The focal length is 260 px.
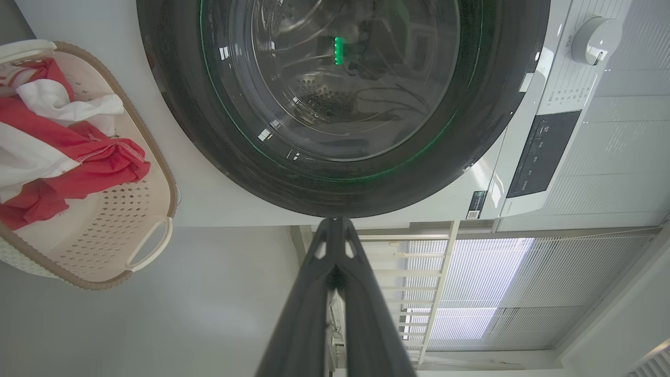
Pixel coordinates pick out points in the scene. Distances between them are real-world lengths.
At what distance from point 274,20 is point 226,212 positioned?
0.343 meters

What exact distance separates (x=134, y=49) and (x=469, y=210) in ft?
1.925

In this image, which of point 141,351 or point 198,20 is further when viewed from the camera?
point 141,351

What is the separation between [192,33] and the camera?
0.297 metres

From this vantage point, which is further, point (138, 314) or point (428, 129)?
point (138, 314)

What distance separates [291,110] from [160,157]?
237 mm

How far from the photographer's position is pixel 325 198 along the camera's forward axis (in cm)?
41.0

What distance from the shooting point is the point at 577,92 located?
1.155ft

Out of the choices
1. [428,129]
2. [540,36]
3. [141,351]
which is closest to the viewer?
[540,36]

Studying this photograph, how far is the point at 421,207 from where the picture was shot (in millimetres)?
459

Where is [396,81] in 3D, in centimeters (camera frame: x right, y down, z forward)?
(8.7, -14.4, 36.8)

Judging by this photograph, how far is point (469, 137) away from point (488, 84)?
0.225 feet

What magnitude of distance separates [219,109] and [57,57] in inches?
7.61

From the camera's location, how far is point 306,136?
1.372ft

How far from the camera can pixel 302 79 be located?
388mm

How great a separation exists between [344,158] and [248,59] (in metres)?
0.202

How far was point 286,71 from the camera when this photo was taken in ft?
1.254

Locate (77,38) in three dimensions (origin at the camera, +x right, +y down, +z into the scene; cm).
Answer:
(-36.2, -19.9, 33.2)

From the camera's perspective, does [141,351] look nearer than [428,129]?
No

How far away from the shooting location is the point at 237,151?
14.93 inches

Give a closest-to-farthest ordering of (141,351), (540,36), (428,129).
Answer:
(540,36) → (428,129) → (141,351)

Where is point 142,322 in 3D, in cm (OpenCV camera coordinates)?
(-41.4, 30.3, 52.4)

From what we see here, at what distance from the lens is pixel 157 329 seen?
0.564 m
